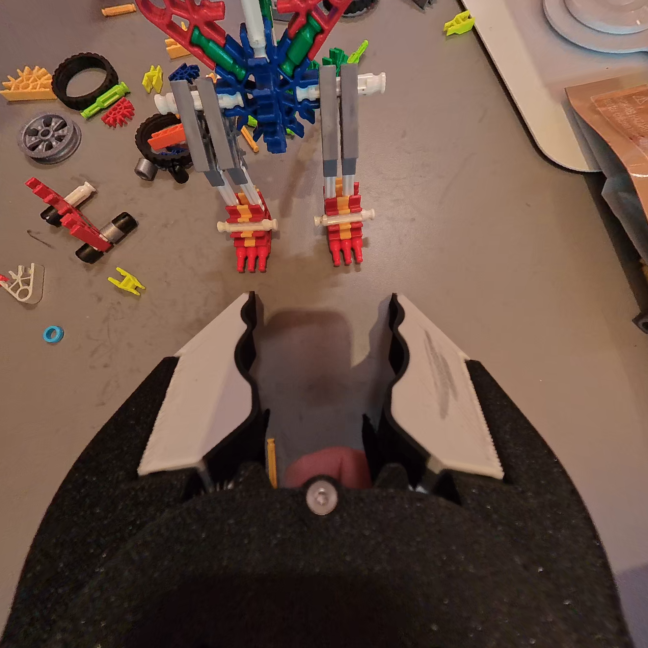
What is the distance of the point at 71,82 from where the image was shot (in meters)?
0.201

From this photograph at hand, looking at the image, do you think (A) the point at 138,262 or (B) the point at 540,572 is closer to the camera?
(B) the point at 540,572

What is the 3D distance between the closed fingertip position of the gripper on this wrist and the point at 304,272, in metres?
0.021

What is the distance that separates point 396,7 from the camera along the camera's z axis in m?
0.200

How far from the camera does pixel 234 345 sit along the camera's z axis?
0.095 meters

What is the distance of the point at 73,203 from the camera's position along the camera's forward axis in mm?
172

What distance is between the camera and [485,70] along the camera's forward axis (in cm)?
18.3

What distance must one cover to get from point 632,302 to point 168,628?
0.724 feet

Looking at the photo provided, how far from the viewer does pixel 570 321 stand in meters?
0.145

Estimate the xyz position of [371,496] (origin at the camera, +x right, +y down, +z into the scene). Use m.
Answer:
(0.009, 0.033, 0.052)

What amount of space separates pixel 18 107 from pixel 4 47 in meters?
0.064

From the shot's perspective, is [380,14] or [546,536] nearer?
[546,536]

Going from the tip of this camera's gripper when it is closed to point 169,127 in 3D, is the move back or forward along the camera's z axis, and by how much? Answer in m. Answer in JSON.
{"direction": "forward", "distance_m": 0.036}

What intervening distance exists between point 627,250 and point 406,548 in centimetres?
20.3

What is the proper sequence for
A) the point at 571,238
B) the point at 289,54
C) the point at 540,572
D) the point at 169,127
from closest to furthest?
1. the point at 540,572
2. the point at 289,54
3. the point at 571,238
4. the point at 169,127

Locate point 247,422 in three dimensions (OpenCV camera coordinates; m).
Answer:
(-0.020, 0.025, 0.070)

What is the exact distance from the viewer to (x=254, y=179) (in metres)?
0.175

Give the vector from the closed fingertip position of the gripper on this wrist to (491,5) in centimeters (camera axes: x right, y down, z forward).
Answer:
(11.7, -20.8, 3.8)

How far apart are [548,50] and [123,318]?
319 mm

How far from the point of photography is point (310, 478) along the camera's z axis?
0.131 meters

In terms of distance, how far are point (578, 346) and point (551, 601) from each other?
145mm

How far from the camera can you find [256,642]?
3.6 cm

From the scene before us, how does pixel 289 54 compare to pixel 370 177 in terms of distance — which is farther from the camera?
pixel 370 177

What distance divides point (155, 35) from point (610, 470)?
399mm

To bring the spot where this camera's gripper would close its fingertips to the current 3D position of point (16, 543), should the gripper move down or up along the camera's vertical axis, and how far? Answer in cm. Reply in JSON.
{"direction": "down", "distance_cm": 12.4}

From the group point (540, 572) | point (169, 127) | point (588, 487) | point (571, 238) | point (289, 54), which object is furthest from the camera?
point (169, 127)

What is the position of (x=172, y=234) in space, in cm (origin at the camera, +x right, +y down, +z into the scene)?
(-9.5, -5.6, 17.0)
